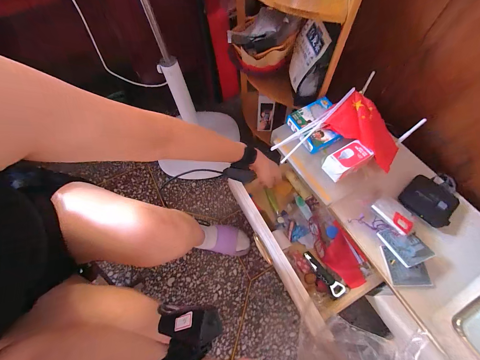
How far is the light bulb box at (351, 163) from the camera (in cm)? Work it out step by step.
Edges: (325, 173), (366, 147)
True span ≈ 11.7 cm
Span in the image = sqrt((366 - 325)^2 + (173 - 147)^2) = 49 px
Focal length ≈ 200 px
Distance from the camera = focal length * true span / span in the image = 200 * 11.7 / 49 = 47.8 cm
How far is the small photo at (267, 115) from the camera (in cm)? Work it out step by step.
Edges: (265, 96), (264, 131)
True span ≈ 15.2 cm
Span in the image = sqrt((265 - 264)^2 + (131 - 96)^2) = 35 px
Distance from the camera = focal length * true span / span in the image = 200 * 15.2 / 35 = 86.9 cm
